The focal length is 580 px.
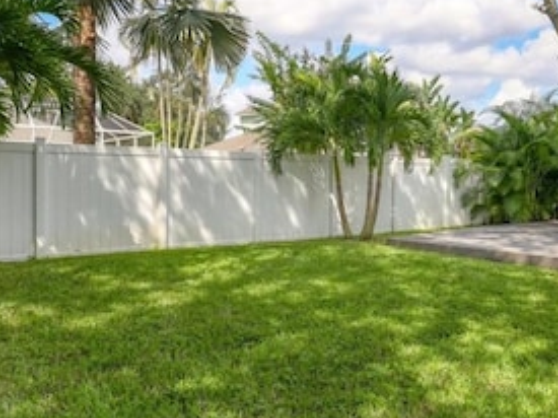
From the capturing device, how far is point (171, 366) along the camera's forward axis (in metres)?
3.53

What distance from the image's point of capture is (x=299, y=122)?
29.2ft

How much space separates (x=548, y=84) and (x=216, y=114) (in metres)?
29.3

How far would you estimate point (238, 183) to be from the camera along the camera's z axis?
944 centimetres

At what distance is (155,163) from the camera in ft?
28.6

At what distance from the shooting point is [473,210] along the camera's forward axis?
484 inches

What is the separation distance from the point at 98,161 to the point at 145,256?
151 centimetres

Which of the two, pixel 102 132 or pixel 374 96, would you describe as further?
pixel 102 132

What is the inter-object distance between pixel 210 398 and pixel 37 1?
13.4 ft

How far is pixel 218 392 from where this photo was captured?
3.10 metres

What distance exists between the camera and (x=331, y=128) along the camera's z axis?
29.1 ft

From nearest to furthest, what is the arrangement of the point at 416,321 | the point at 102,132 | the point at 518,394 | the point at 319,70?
the point at 518,394
the point at 416,321
the point at 319,70
the point at 102,132

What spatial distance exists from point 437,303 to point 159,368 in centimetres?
248

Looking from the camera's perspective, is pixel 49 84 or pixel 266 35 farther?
pixel 266 35

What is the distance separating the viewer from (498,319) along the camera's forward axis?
4.38 metres

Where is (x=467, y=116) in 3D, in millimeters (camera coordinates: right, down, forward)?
(4349, -2114, 12838)

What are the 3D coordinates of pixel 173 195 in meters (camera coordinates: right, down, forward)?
(-1.52, -0.21, 8.92)

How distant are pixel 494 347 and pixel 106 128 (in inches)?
619

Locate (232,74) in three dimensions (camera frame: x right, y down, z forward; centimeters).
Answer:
(-65, -201, 870)

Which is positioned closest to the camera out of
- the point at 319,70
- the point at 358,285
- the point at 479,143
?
the point at 358,285

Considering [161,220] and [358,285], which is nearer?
[358,285]

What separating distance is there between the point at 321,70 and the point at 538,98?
497cm

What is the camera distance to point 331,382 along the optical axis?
3.19m
